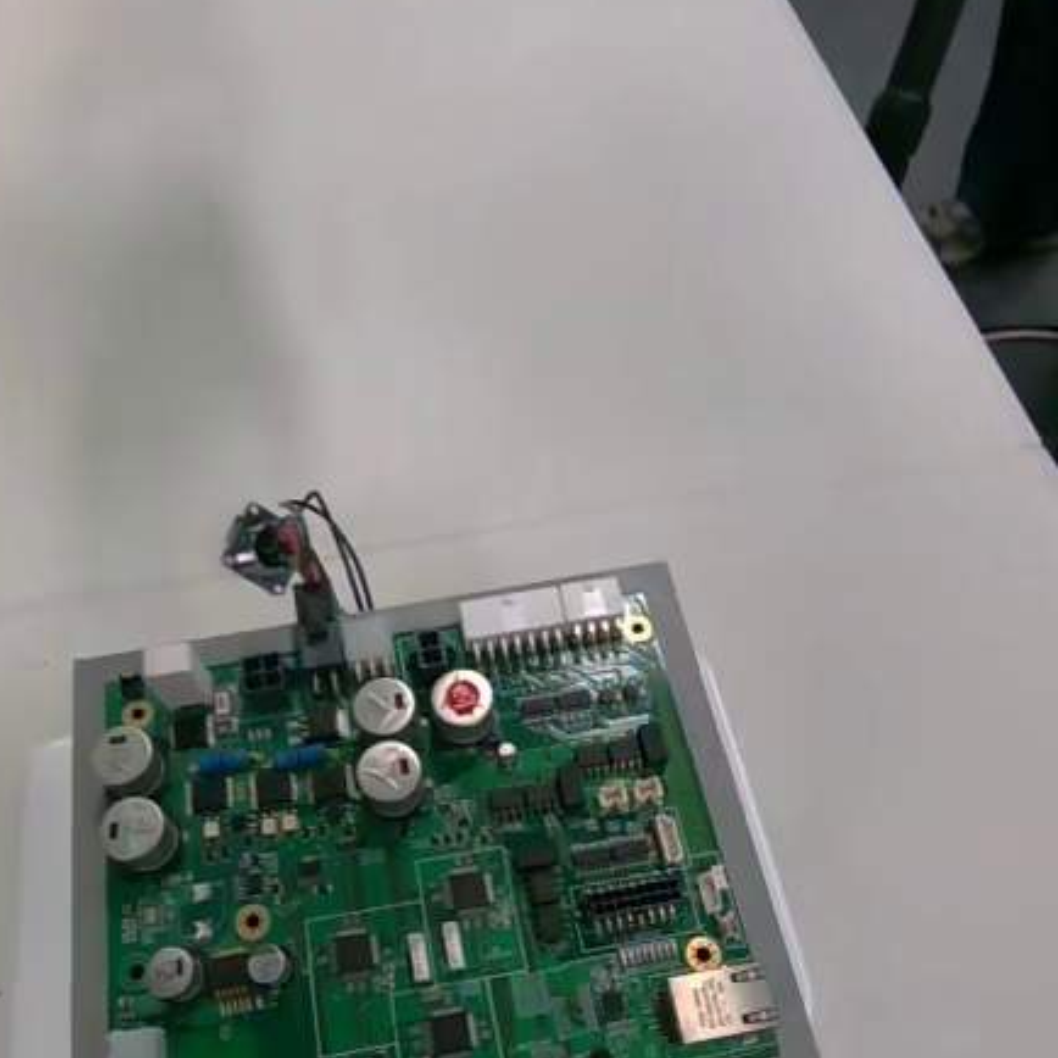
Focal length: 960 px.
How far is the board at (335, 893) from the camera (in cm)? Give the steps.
Physical span ≈ 17.2 cm
Edge pixels: (107, 932), (713, 829)
Apparent span = √((713 - 107)² + (932 - 829)²) = 615 px
Distance from the camera = focal length × physical span / apparent span = 960 × 17.2 / 615 = 26.8 cm
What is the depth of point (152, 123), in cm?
66.6
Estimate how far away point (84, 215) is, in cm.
62.3
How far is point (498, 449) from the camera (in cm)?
51.7
